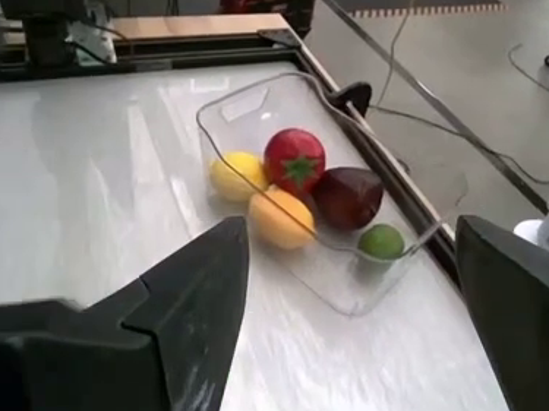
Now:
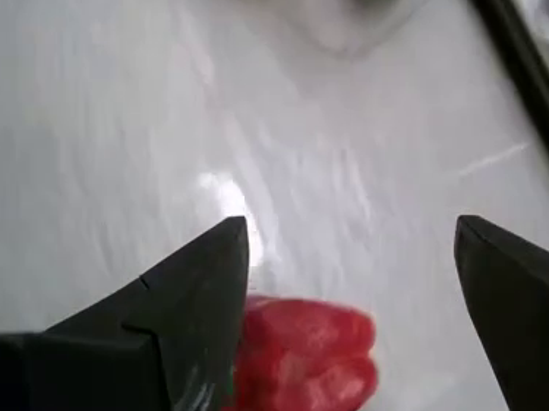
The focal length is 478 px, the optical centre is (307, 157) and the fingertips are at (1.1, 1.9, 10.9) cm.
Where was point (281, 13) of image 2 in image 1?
[308, 289]
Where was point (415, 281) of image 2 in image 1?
out of view
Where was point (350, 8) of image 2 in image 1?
[355, 280]
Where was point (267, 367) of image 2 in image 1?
out of view
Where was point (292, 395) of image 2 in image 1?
out of view
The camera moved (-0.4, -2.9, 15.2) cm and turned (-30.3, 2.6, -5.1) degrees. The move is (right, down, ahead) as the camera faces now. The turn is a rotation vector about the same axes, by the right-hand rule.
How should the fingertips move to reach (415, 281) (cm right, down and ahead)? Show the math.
In image 1: out of view, so can't triangulate
Estimated depth ~ 28.5 cm
Right of the camera = (x - centre x) * depth / focal length = (415 - 307) * 28.5 / 478 = 6.4 cm
Down from the camera = (y - centre y) * depth / focal length = (281 - 157) * 28.5 / 478 = 7.4 cm
Offset = (right, down, depth) - fingertips = (6.4, 7.4, 28.5) - (1.1, 1.9, 10.9) = (5.3, 5.5, 17.6) cm
Between the fingers? no
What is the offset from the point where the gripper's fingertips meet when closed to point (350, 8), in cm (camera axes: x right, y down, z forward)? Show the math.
In image 1: (355, 280)
Lens distortion: small
Corrected for the turn = (355, 280) rotated by (30.3, -2.6, 5.1) degrees = (333, 24)
Shift in x = 333 - 350 = -17 px
Pixels from centre = 333 - 307 = 26 px
Depth = (focal length * move right - pixels from centre * move ahead) / shift = (478 * (-0.4) - 26 * 15.2) / (-17) = (-191.2 - 395.2) / (-17) = -586.4 / (-17) = 34.5 cm
Right of the camera = (x - centre x) * depth / focal length = (350 - 307) * 34.5 / 478 = 3.1 cm
Down from the camera = (y - centre y) * depth / focal length = (8 - 157) * 34.5 / 478 = -10.8 cm
Offset = (right, down, depth) - fingertips = (3.1, -10.8, 34.5) - (1.1, 1.9, 10.9) = (2.0, -12.7, 23.6) cm
Between the fingers? no
